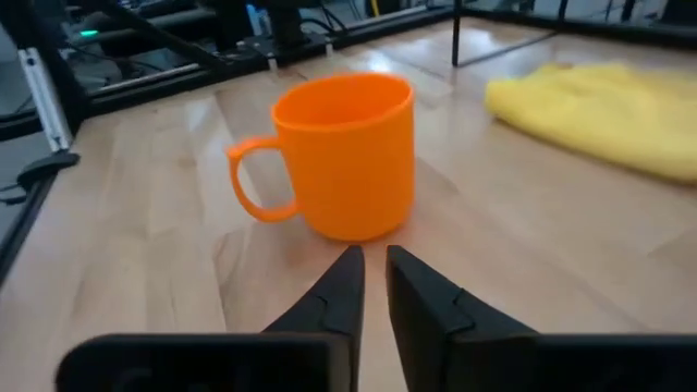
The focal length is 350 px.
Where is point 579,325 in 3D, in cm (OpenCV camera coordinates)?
(11.6, 6.3, 17.5)

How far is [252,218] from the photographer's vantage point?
11.11 inches

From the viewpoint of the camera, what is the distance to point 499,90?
33.8 cm

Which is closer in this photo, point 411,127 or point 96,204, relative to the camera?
point 411,127

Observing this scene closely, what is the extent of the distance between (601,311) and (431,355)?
0.16m

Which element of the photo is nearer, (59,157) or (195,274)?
(195,274)

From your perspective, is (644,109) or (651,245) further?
(644,109)

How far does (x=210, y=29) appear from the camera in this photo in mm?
923

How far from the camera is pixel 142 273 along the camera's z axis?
24.9 cm

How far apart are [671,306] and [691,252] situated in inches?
1.87

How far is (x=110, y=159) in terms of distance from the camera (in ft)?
1.35

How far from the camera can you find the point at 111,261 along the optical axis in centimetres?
26.4

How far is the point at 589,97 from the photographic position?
297mm

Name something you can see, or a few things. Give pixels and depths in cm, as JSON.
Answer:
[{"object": "mug", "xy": [349, 152], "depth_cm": 18.9}]

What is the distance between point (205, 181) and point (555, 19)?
578mm

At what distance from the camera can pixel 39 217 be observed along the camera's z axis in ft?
1.08

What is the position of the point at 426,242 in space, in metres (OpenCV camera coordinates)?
(0.053, 0.029, 0.234)

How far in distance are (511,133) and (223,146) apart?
0.30 metres
